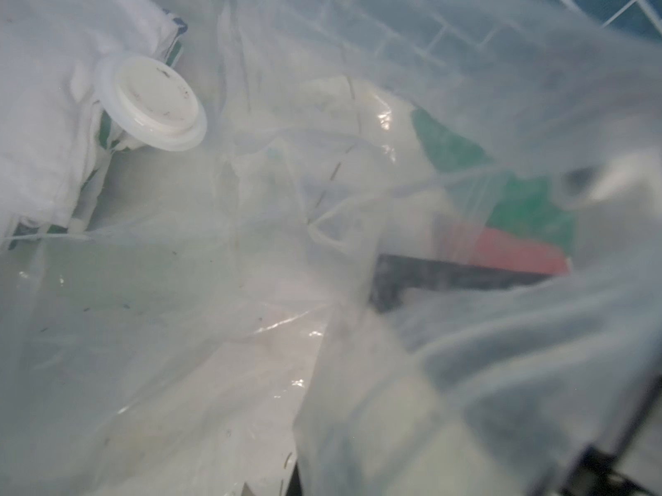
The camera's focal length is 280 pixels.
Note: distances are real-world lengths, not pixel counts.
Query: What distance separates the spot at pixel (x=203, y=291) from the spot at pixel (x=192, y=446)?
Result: 92 millimeters
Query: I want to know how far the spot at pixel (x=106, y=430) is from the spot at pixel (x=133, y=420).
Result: 12 millimeters
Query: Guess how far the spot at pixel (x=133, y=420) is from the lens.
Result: 161 millimeters
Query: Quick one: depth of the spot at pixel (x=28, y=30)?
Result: 140 millimeters
